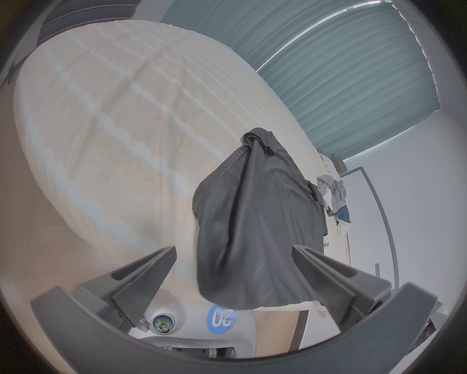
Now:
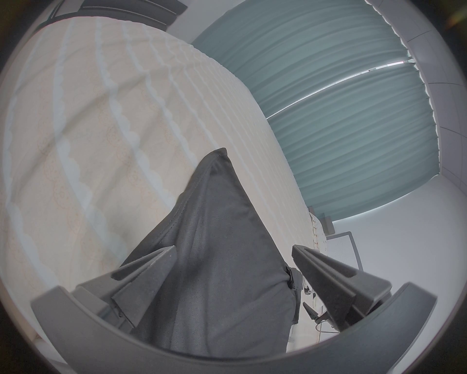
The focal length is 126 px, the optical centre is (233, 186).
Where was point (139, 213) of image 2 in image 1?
[198, 115]
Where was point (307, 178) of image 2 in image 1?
[310, 121]
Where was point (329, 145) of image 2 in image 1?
[324, 85]
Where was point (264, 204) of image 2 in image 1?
[273, 128]
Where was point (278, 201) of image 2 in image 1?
[285, 131]
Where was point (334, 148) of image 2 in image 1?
[330, 87]
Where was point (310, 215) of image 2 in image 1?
[320, 155]
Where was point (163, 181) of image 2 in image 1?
[204, 102]
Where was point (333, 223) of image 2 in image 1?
[344, 161]
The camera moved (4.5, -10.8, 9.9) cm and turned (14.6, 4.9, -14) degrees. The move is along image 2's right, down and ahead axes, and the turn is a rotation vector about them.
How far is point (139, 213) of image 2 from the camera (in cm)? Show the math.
Match in image 1: (198, 115)
Lens distortion: too large to triangulate
Depth by eye ~ 10.9 cm
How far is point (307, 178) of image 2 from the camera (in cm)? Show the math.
Match in image 1: (310, 121)
Lens distortion: too large to triangulate
Depth by eye ~ 145.5 cm
